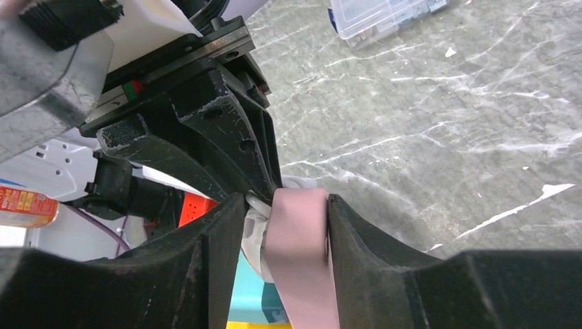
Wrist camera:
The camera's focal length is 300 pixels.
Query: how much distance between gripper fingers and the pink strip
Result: 31 mm
